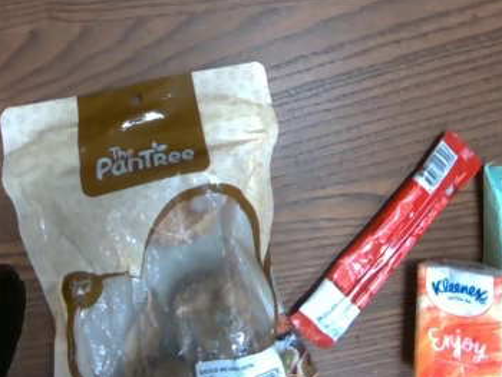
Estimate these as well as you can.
With left and right reversed by mistake, which of the red stick sachet near [359, 271] or the brown snack pouch would be picked as 'the one on the right'?
Answer: the brown snack pouch
If you stuck a marker halfway between the red stick sachet near [359, 271] and the orange Kleenex tissue pack, which side of the marker would the orange Kleenex tissue pack be on, right or left?
Answer: right
Suppose two copies of the orange Kleenex tissue pack slid sideways at the same speed in opposite directions. Which way, left or right, is the one that exits the photo first going?
Answer: right
Which side should I shove the brown snack pouch from, right or left, so it slides out of the frame across the closer side edge?
Answer: right
